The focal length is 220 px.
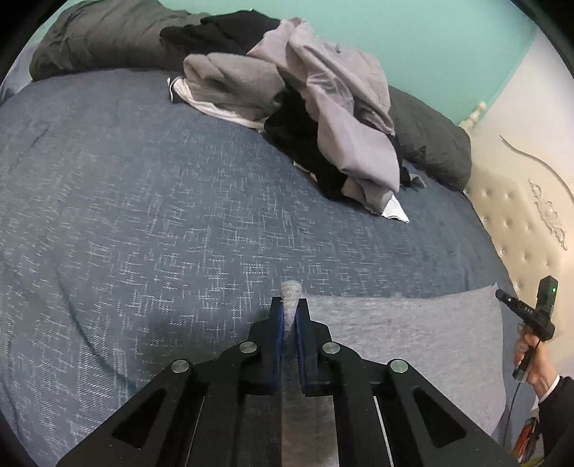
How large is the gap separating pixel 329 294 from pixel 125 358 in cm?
18.3

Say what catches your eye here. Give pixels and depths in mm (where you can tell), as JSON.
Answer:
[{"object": "cream tufted headboard", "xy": [520, 223]}, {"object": "blue-grey woven bedspread", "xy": [144, 216], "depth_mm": 165}]

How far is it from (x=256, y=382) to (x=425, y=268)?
0.367 meters

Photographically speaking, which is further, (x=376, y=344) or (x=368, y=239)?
(x=368, y=239)

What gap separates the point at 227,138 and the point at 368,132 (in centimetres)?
20.7

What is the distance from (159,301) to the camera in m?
0.136

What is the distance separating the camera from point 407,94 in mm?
611

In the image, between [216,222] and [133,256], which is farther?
[216,222]

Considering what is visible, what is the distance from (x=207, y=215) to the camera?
196mm

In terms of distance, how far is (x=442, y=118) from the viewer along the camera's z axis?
0.639 metres

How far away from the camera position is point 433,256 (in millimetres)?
375

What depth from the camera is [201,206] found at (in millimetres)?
199

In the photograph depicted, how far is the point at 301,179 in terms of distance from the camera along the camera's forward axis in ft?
0.987

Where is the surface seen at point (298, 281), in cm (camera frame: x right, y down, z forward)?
(1.0, 3.2, 20.2)

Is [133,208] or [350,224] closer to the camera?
[133,208]

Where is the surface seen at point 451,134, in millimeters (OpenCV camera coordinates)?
(681, -464, 644)

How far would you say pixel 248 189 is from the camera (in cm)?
24.0

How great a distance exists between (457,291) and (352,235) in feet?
0.970
